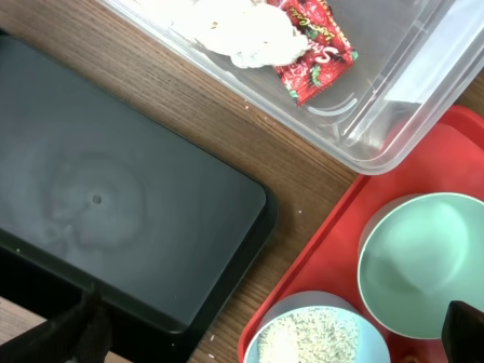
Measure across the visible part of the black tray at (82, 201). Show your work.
Real span ≈ 18.2 cm
Opposite edges: (0, 294), (115, 98)
Span in pixels = √((115 - 0)² + (294 - 98)²) = 227 px
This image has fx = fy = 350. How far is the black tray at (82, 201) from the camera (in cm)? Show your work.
Depth = focal length × real span / span in pixels = 350 × 18.2 / 227 = 28.1 cm
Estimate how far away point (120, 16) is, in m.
0.265
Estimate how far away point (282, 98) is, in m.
0.277
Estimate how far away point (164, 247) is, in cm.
30.6
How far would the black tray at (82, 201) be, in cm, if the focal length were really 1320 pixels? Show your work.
Depth = focal length × real span / span in pixels = 1320 × 18.2 / 227 = 105.8 cm
